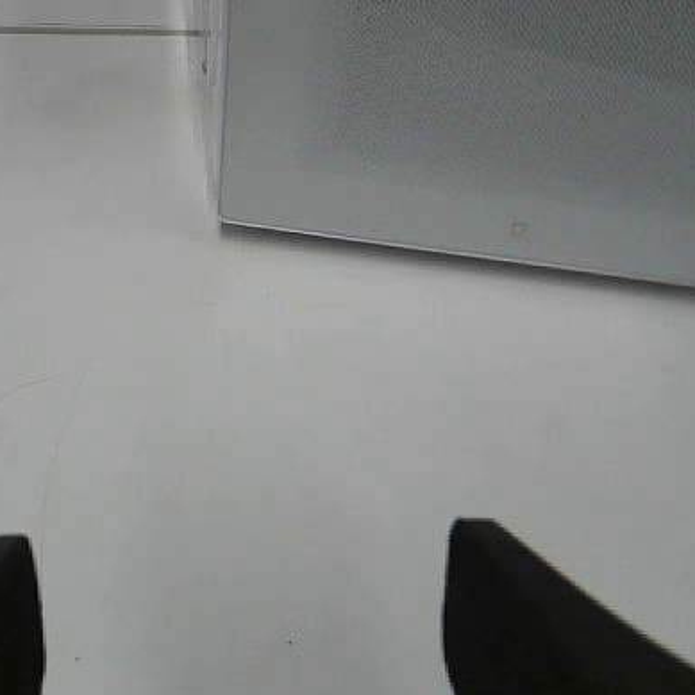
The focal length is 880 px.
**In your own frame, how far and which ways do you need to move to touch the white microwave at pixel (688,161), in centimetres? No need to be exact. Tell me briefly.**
Roughly 22 centimetres right, 2 centimetres up and 34 centimetres forward.

